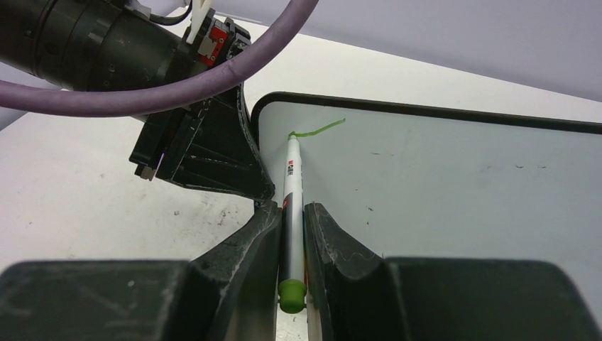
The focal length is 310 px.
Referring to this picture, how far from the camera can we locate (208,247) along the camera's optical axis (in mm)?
365

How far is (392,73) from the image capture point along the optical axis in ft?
1.847

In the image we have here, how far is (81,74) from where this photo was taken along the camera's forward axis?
0.153 m

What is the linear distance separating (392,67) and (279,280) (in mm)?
555

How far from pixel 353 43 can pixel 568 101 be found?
388 millimetres

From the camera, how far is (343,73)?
56.7 centimetres

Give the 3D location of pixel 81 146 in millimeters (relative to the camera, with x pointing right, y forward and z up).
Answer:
(-335, 470, 36)

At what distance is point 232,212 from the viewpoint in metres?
0.393

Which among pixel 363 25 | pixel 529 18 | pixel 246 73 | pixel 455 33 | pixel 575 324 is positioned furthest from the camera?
pixel 363 25

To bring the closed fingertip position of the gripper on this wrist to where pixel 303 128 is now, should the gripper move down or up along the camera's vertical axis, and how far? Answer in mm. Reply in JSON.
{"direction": "up", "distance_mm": 46}

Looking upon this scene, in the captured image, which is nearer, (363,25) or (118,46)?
(118,46)

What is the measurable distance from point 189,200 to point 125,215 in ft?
0.272

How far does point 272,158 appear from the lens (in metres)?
0.221

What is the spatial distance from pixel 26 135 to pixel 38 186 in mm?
125

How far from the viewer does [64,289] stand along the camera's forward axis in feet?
0.098

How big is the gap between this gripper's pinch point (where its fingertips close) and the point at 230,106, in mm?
75

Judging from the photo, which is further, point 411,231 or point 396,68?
point 396,68

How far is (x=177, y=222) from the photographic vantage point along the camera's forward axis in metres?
0.387

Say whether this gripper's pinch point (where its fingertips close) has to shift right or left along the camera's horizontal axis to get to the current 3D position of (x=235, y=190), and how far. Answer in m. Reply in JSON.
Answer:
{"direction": "left", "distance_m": 0.042}

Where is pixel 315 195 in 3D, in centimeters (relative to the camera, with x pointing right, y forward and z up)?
(1.3, 23.4, -1.9)

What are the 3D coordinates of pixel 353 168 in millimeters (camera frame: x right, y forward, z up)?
(39, 221, 1)

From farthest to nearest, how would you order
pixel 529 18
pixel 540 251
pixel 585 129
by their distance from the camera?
1. pixel 529 18
2. pixel 540 251
3. pixel 585 129

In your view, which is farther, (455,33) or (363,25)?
(363,25)

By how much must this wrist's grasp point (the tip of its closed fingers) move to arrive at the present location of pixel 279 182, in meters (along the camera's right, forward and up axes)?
(-0.012, 0.084, 0.009)

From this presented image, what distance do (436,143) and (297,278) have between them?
0.503 ft

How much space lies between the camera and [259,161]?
0.710ft
